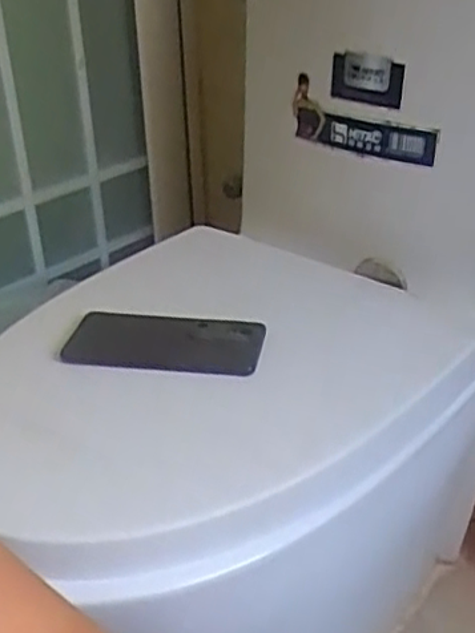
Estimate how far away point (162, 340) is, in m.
0.637
